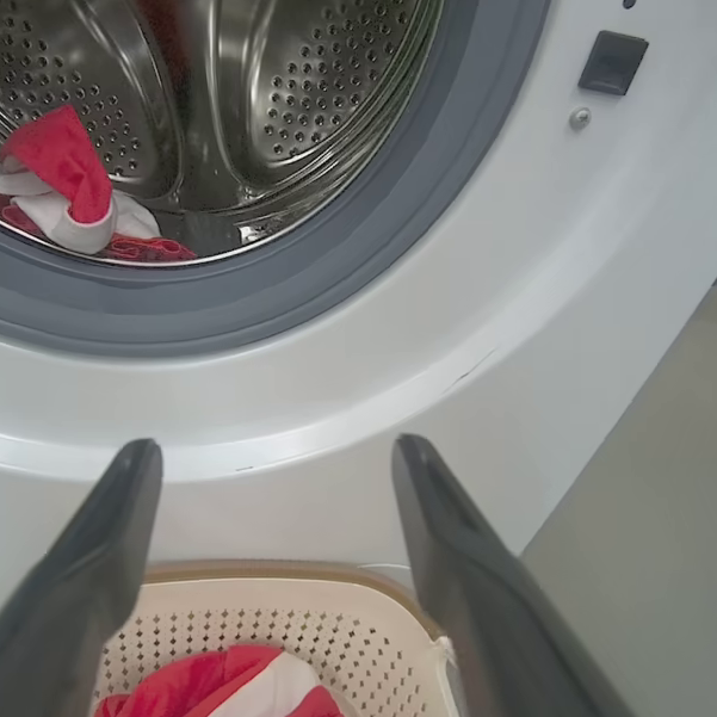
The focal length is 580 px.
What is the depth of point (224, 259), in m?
0.301
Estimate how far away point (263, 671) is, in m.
0.385
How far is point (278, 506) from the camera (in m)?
0.351
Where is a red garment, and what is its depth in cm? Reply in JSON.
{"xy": [50, 141], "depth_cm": 29.2}
